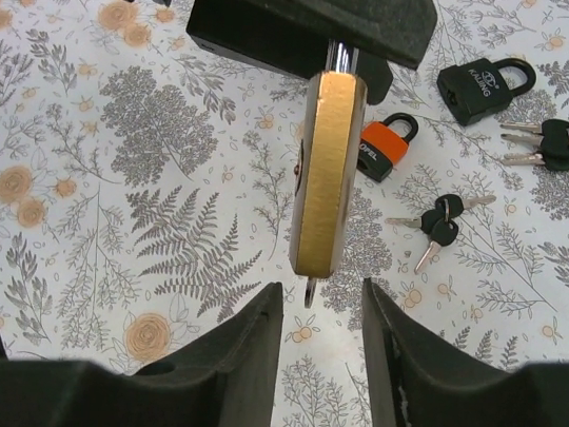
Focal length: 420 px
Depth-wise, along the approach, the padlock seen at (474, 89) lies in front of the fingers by 26cm.
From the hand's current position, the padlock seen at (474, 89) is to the right.
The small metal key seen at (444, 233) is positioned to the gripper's right.
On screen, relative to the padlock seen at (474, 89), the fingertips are lower.
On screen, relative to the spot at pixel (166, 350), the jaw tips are higher.
